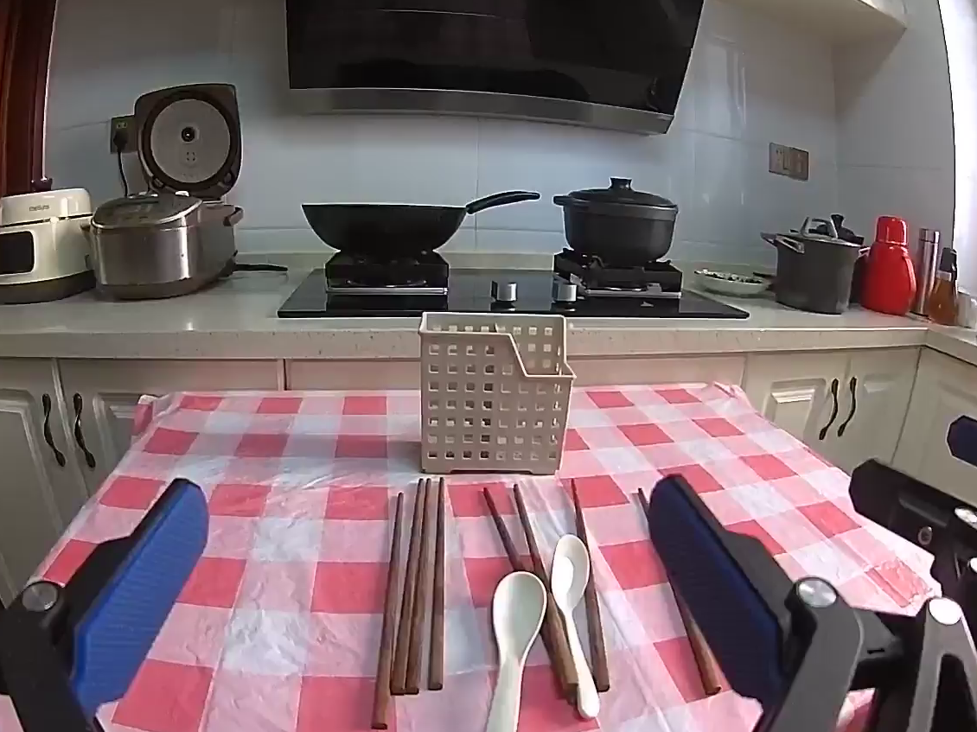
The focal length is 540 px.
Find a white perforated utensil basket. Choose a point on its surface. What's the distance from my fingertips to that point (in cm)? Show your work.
Where the fingertips would meet: pixel (428, 473), depth: about 13.1 cm
White perforated utensil basket: pixel (496, 375), depth: about 49.5 cm
Forward = object depth - fingertip depth = 49.5 - 13.1 = 36.4 cm
Right of the fingertips: about 6.3 cm
Down from the fingertips: about 0.4 cm
Total distance = sqrt(forward^2 + right^2 + down^2) = sqrt(36.4^2 + 6.3^2 + 0.4^2) = 36.9 cm
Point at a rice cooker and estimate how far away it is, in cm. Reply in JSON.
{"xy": [40, 262], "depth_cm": 84.4}
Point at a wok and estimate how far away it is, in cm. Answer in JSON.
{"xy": [386, 231], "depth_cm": 89.0}
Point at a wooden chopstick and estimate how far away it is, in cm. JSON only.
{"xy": [395, 550], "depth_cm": 39.8}
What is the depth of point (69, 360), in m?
0.692
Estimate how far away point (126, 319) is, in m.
0.754
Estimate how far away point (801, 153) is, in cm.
130.3
